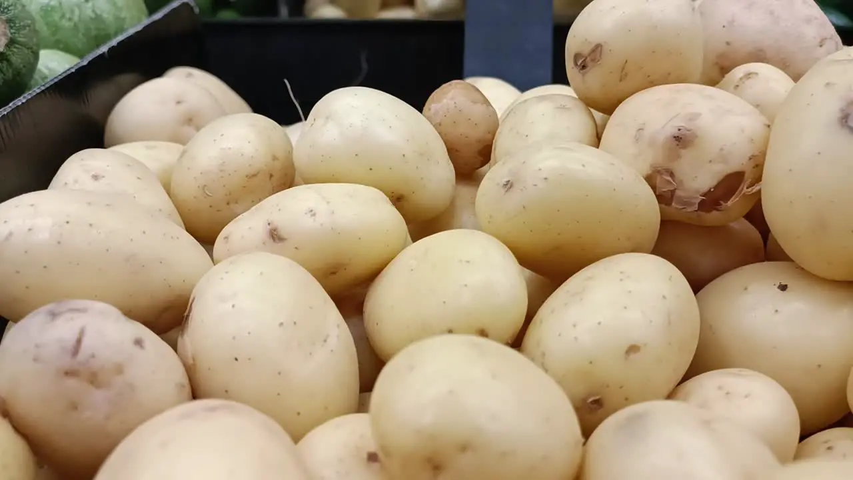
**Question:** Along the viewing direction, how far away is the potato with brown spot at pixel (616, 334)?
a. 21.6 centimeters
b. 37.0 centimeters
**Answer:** b.

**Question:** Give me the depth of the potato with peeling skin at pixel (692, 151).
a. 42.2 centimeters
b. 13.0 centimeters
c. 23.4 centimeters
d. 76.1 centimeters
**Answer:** a.

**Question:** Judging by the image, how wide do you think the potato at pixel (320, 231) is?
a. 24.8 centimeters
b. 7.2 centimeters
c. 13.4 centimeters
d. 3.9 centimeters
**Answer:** d.

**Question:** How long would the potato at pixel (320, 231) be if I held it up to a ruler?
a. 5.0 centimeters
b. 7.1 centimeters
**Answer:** b.

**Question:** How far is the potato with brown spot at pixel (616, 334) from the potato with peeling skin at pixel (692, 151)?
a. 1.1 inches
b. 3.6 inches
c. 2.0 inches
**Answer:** b.

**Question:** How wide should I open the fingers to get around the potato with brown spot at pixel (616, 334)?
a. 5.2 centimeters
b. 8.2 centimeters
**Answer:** a.

